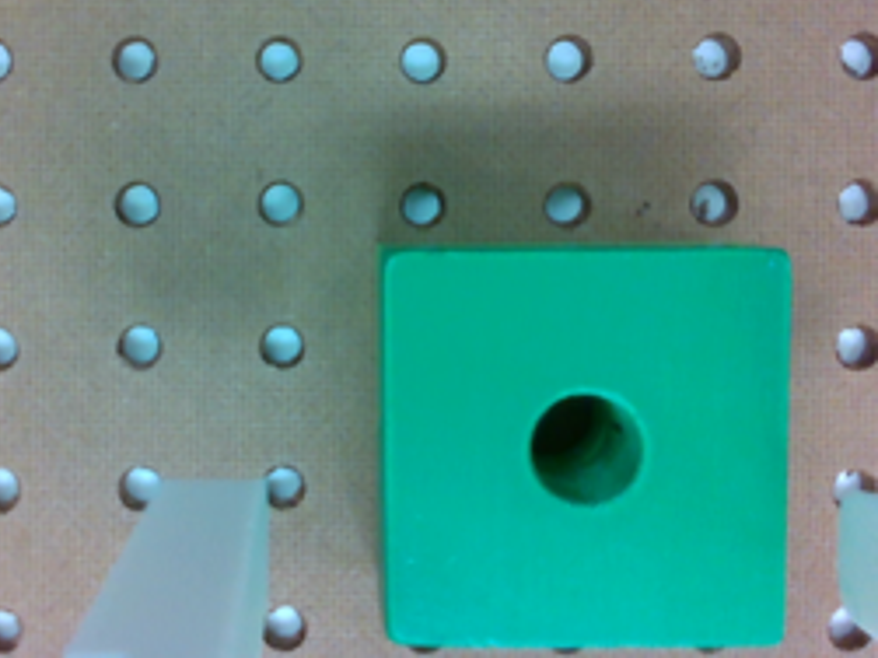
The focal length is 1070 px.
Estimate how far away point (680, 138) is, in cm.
18.8
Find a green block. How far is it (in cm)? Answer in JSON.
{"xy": [557, 495], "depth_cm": 16.1}
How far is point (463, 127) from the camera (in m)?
0.188
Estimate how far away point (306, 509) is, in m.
0.192
